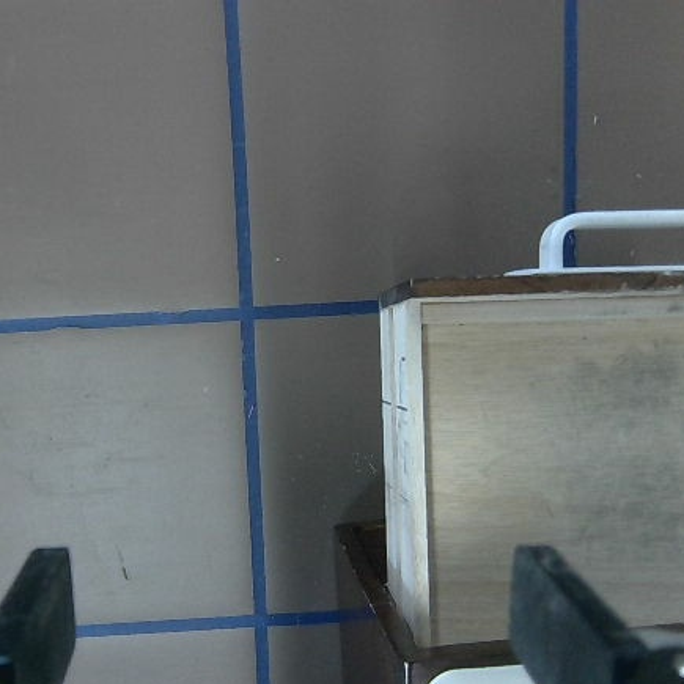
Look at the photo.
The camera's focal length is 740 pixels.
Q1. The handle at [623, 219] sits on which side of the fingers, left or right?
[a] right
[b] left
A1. [a]

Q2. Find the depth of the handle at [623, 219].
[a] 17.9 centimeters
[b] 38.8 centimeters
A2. [b]

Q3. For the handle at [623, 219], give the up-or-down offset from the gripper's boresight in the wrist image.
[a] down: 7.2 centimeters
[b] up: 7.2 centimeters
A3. [b]

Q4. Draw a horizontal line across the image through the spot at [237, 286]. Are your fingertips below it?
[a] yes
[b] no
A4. [a]

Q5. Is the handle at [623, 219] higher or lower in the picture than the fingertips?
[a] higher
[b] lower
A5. [a]

